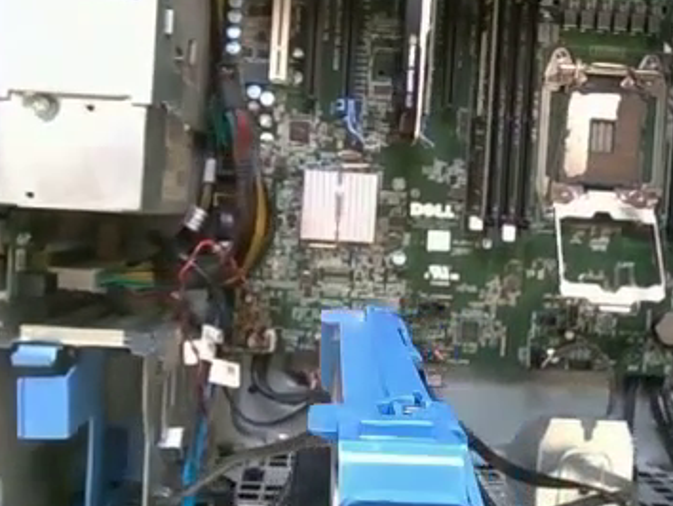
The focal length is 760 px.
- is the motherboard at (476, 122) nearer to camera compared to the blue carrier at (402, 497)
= No.
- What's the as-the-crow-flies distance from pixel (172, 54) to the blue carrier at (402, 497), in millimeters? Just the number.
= 279
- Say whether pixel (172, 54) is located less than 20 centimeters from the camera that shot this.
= No.
